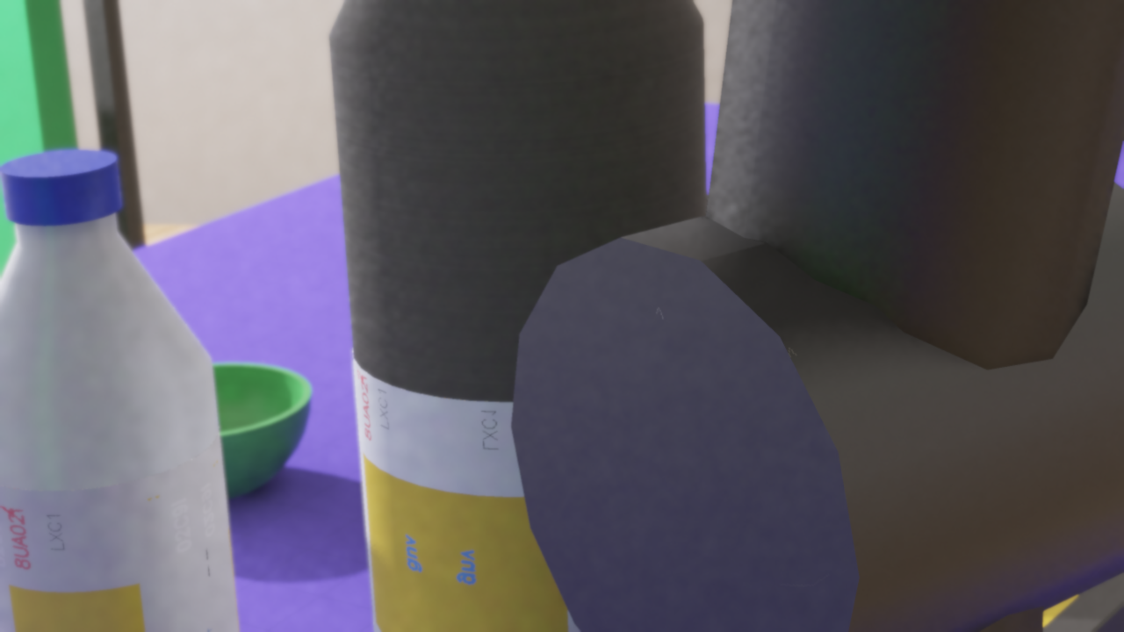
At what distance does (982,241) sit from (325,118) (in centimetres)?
330.6

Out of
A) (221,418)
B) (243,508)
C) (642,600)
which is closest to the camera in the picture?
(642,600)

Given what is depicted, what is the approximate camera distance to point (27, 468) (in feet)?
1.62

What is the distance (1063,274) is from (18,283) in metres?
0.28

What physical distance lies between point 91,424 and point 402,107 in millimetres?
133

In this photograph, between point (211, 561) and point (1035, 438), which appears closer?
point (1035, 438)

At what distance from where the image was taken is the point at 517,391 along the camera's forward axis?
390 mm

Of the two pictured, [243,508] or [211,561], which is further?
[243,508]

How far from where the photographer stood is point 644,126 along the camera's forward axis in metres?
0.42

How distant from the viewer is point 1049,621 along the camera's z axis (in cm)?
57.1

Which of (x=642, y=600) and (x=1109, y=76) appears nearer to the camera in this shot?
(x=1109, y=76)

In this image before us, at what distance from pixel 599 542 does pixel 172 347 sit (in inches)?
6.89

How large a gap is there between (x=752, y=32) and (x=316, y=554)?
431 mm

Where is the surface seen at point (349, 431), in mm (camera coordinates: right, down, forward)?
(-93, 51, 844)

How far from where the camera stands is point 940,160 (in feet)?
1.06

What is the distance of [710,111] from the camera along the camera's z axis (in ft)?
4.68

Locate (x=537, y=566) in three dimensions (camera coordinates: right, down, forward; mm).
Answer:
(-6, 58, 447)

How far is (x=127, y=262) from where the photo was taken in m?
0.51

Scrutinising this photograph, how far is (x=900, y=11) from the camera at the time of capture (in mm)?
314

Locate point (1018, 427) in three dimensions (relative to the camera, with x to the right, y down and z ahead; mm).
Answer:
(82, 20, 344)

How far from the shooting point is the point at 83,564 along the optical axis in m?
0.50

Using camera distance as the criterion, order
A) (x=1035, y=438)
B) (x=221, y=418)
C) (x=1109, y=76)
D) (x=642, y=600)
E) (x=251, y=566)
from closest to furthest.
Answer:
(x=1109, y=76) → (x=1035, y=438) → (x=642, y=600) → (x=251, y=566) → (x=221, y=418)
